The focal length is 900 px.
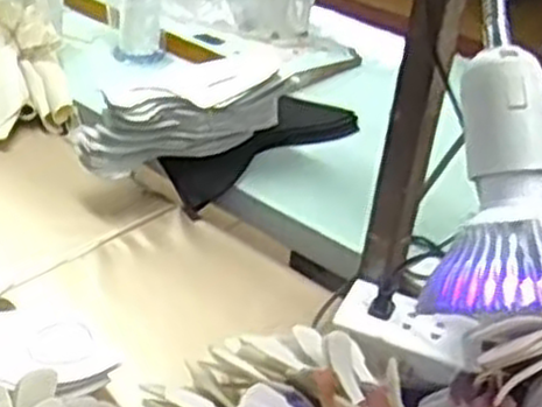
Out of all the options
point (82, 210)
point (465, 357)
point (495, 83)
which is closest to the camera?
point (495, 83)

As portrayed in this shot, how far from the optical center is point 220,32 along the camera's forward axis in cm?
125.2

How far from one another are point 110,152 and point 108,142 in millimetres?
10

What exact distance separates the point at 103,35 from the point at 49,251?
48.0 cm

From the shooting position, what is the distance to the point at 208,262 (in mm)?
882

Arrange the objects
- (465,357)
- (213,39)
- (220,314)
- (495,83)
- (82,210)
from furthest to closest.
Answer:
(213,39), (82,210), (220,314), (465,357), (495,83)

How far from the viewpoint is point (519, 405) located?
25.94 inches

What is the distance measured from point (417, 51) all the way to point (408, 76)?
24 millimetres

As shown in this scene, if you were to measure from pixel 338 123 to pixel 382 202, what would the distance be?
1.048 ft

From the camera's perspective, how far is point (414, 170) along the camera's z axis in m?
0.768

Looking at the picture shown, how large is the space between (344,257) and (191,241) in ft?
0.498

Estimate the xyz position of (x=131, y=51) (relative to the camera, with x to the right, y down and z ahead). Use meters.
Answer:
(-0.191, -0.208, 1.224)

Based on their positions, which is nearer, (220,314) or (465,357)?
(465,357)

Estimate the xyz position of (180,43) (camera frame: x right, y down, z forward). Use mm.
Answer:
(-125, -219, 1236)

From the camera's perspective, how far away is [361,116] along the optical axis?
1.124m

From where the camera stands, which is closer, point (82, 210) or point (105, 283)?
point (105, 283)

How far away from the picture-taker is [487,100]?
42.7cm

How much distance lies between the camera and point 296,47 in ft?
4.311

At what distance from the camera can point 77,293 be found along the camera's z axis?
32.21 inches

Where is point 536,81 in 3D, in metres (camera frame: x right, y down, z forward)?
(0.118, -0.055, 0.431)

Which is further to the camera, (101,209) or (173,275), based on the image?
(101,209)

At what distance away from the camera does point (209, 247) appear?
0.905 meters

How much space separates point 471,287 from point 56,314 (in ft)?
1.562
